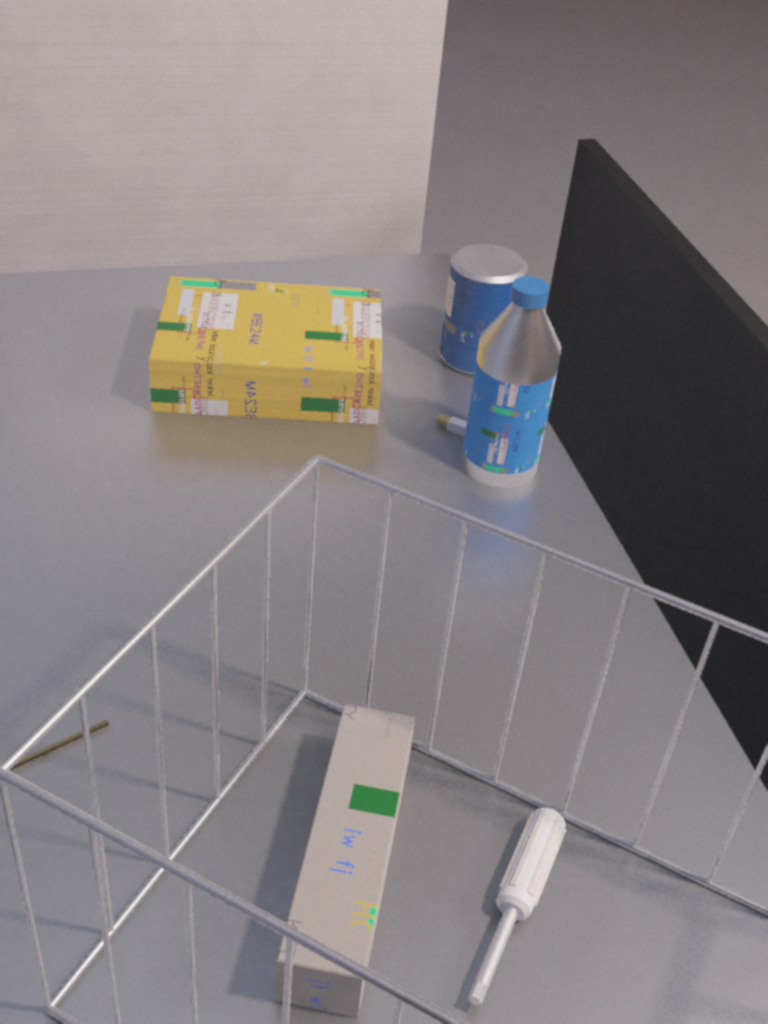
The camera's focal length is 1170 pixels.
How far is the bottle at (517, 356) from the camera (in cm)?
103.2
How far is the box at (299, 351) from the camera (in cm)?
106.2
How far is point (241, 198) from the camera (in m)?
1.40
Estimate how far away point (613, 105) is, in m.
3.48
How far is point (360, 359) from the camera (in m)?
1.06
